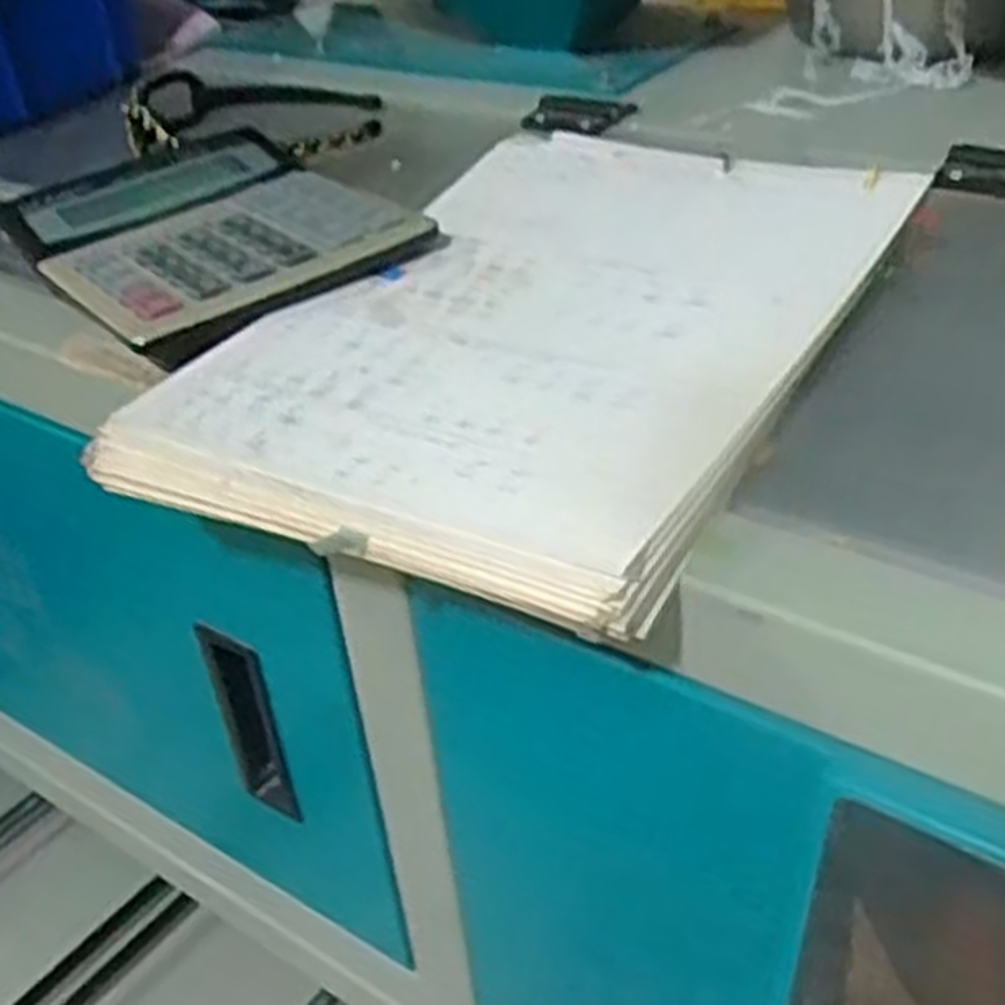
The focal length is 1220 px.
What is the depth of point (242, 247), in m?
0.550
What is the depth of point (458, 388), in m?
0.463
